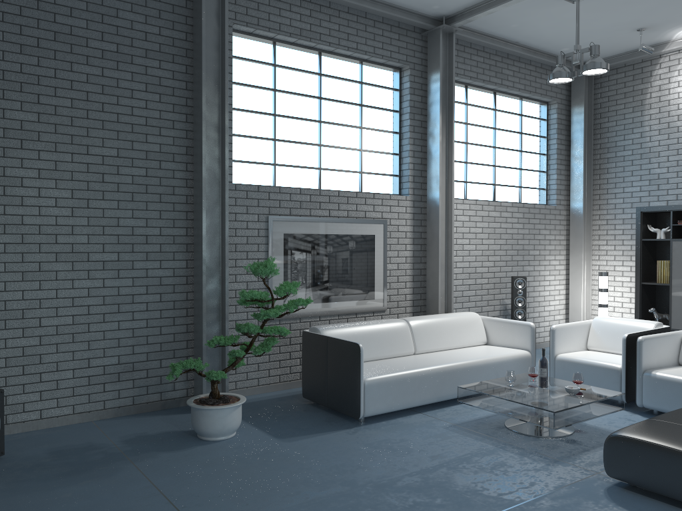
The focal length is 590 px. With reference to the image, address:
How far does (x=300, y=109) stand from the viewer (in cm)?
614

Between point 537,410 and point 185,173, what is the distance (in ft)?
11.6

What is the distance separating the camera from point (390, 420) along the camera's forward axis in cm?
485

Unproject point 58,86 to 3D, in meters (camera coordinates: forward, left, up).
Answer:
(4.63, 2.21, 1.33)

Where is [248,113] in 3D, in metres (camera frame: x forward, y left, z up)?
(5.80, 0.91, 1.40)

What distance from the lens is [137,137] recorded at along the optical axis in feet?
16.4

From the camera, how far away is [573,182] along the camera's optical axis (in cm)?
839

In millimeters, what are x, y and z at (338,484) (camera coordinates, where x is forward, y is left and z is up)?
(3547, 18, -1378)

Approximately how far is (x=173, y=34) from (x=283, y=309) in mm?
2669

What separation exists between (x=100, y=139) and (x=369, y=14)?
127 inches

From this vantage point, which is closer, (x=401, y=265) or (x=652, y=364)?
(x=652, y=364)

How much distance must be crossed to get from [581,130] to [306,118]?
14.0 ft

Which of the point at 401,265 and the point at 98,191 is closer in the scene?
the point at 98,191

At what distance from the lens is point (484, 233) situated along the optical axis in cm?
753

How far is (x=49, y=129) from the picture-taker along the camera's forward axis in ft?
15.1

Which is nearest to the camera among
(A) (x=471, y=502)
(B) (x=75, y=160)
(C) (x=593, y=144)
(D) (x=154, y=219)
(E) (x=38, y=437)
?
(A) (x=471, y=502)

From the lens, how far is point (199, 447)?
4.19m

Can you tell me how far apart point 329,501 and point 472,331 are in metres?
3.34

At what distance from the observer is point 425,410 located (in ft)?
16.8

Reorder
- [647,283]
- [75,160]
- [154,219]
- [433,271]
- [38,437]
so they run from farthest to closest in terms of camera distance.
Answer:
[647,283], [433,271], [154,219], [75,160], [38,437]

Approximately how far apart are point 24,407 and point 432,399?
3.28 m

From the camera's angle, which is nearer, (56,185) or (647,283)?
(56,185)

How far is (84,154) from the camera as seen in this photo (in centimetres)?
475
